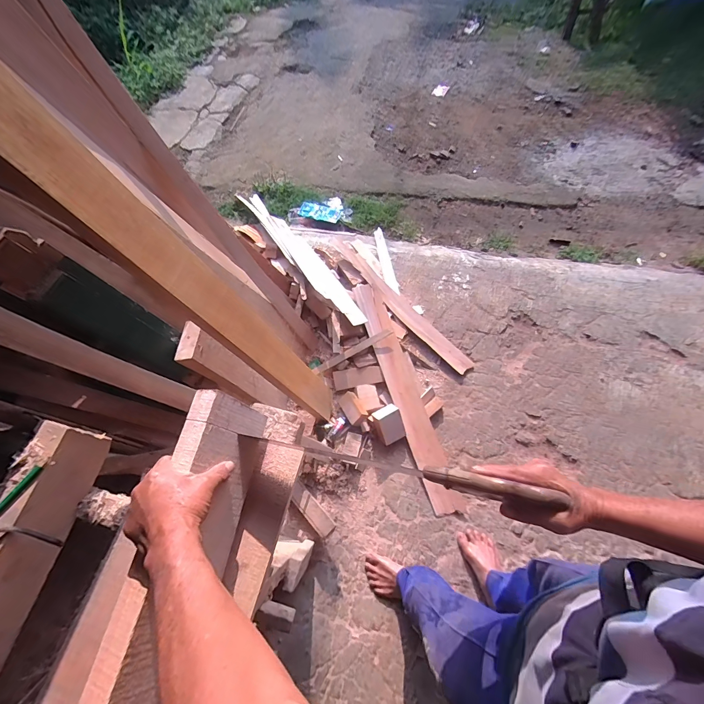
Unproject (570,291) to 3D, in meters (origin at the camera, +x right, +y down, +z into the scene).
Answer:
(0.999, -0.279, 1.546)

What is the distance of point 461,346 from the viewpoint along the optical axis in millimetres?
1449

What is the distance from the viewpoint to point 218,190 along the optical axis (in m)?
2.007

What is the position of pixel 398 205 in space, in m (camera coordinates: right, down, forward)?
(0.264, -0.833, 1.923)

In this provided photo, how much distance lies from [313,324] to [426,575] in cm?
97.1

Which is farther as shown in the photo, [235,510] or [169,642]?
[235,510]

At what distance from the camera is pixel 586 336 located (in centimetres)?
144.8

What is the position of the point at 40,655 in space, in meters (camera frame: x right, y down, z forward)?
(-0.798, 0.777, 0.866)

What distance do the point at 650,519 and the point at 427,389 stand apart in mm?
976

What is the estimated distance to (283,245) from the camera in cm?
153.6

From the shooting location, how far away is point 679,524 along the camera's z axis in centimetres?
37.8

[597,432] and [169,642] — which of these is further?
[597,432]

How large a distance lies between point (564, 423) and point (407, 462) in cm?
62.5

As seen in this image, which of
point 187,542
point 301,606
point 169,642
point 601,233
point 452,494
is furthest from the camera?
point 601,233

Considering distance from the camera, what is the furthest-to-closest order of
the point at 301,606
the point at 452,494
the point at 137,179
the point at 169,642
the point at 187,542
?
the point at 452,494
the point at 301,606
the point at 137,179
the point at 187,542
the point at 169,642

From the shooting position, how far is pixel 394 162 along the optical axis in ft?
6.766

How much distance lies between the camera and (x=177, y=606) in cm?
29.2

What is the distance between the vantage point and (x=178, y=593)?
0.989 ft

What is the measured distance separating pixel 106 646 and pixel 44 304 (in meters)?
0.597

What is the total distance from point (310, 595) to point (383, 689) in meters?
0.317

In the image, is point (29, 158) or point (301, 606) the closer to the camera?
point (29, 158)

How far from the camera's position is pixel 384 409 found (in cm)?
124.5

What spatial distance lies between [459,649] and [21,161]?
0.981 m
